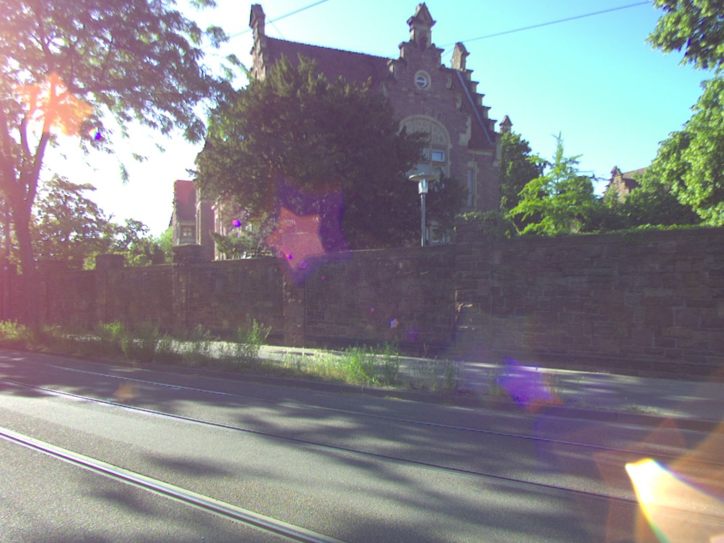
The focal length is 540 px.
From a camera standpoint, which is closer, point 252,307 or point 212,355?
point 212,355

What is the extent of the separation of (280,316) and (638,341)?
818cm

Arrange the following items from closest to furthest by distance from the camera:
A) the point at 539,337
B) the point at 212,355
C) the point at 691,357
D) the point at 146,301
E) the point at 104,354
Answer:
the point at 691,357, the point at 539,337, the point at 212,355, the point at 104,354, the point at 146,301

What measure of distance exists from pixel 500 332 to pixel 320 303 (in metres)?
4.53

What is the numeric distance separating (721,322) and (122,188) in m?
18.4

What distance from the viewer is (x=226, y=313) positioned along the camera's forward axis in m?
15.0

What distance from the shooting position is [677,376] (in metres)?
8.46

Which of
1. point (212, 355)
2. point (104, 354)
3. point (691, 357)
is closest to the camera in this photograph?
point (691, 357)

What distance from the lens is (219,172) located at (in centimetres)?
1852

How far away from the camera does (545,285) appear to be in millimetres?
9822

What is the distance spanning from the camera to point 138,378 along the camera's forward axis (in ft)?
32.6

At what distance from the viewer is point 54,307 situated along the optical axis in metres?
21.3

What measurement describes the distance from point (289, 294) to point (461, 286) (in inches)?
185

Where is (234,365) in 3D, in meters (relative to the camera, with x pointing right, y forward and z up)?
(-2.34, 9.73, -1.68)

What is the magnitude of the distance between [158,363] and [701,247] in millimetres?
10184

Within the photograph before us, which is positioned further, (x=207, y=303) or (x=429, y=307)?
(x=207, y=303)

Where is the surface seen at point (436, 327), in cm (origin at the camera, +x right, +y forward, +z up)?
(151, 1106, -111)

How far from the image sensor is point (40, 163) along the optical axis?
14.4 meters

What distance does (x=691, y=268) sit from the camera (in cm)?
853

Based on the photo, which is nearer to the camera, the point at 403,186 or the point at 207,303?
the point at 207,303

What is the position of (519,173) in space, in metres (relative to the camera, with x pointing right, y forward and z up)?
(18.18, 63.54, 11.06)

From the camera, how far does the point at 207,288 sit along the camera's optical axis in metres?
15.5

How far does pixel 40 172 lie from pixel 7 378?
23.0 ft
